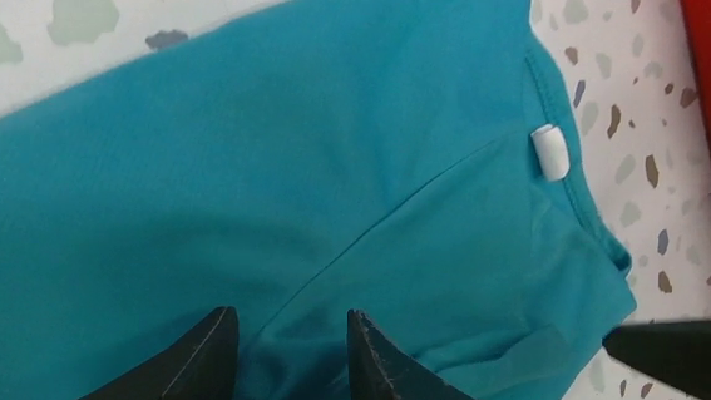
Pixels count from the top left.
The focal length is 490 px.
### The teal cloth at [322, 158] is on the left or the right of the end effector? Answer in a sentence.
Relative to the gripper, the teal cloth is on the right.

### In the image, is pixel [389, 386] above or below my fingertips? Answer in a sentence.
Pixel [389, 386] appears below the fingertips in the image.

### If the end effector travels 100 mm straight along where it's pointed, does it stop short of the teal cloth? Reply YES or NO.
NO

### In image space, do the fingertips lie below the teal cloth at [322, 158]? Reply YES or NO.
YES.

